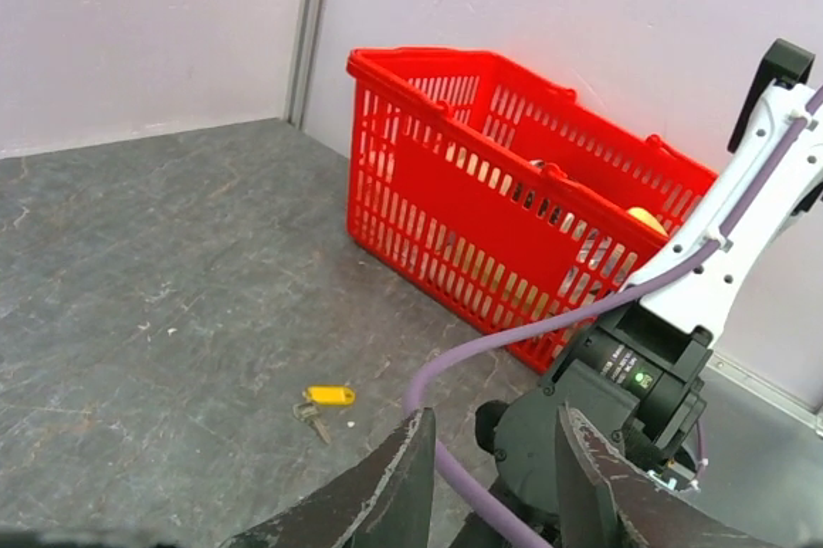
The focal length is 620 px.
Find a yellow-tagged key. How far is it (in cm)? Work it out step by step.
Pixel: (322, 395)
Edge pixels: (305, 396), (354, 396)
Size in pixels = 354 - 305 = 49 px
True size ≈ 4.6 cm
Distance = focal length · true size / size in pixels = 620 · 4.6 / 49 = 58.2 cm
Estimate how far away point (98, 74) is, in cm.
78.3
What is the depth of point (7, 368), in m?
0.511
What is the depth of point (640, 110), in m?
0.864
